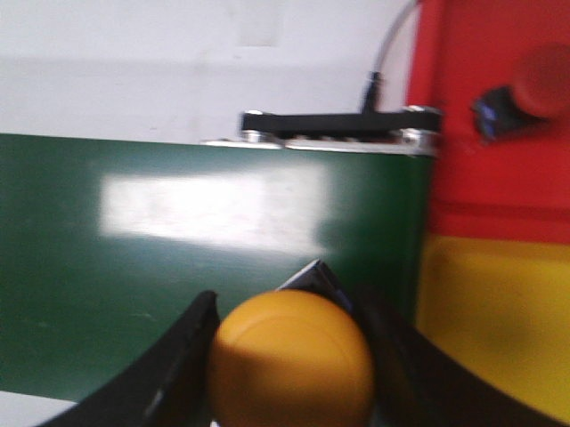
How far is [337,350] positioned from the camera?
0.087m

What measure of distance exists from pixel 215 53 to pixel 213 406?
28.0cm

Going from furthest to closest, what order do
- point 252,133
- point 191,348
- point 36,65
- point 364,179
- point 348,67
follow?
point 36,65, point 348,67, point 252,133, point 364,179, point 191,348

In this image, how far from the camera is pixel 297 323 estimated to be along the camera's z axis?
0.292ft

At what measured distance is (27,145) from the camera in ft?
0.849

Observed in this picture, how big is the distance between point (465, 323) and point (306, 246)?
0.416ft

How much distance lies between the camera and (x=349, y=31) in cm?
30.9

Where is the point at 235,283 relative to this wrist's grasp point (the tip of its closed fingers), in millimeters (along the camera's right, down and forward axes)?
(-28, 11, 120)

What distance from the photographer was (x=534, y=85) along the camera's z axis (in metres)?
0.216

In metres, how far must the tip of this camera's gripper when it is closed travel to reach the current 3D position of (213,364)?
0.030

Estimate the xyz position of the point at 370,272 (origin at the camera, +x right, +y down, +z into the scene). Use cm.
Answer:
(4.5, 3.6, 22.6)

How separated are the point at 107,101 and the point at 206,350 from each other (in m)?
0.287

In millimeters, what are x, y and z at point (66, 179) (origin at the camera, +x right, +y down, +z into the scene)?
(-124, -14, 254)

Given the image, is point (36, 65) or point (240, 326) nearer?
point (240, 326)

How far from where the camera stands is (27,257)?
0.254 metres

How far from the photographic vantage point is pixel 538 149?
28.2 cm

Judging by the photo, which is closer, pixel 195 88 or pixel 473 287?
pixel 473 287

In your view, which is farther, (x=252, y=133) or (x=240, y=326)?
(x=252, y=133)

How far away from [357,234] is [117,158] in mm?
141

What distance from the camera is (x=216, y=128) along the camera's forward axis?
31.8 centimetres

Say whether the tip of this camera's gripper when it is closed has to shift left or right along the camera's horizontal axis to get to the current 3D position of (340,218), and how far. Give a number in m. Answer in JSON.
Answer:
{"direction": "right", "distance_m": 0.028}

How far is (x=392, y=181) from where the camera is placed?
8.94 inches

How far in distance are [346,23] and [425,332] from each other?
0.709ft

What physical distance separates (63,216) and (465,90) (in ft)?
0.861

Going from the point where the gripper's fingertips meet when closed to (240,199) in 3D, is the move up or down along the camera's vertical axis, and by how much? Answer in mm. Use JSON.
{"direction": "up", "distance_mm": 34}

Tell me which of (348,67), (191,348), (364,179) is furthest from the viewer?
(348,67)

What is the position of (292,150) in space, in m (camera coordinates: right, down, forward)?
(0.006, -0.028, 0.236)
